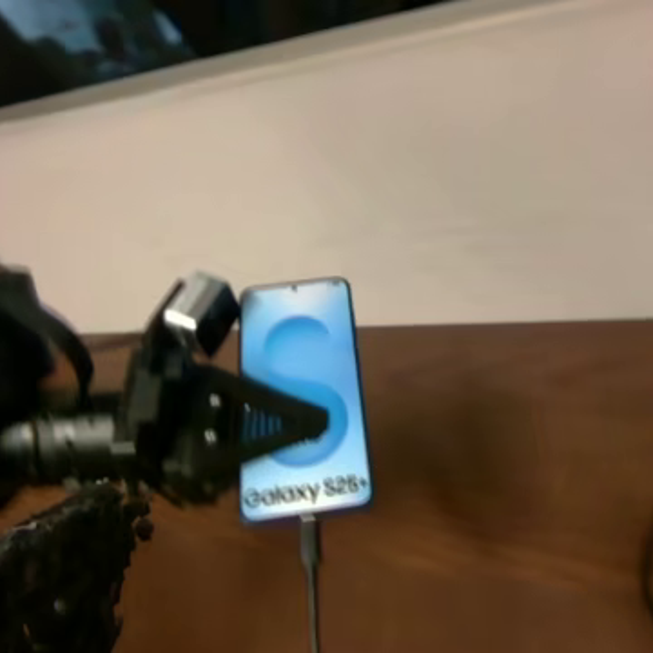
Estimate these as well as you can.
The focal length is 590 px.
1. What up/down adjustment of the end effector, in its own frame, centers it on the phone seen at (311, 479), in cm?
14.5 centimeters down
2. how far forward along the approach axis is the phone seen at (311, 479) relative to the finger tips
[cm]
19.1 centimeters
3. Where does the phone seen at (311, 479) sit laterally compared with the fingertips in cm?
5.6 centimeters to the left
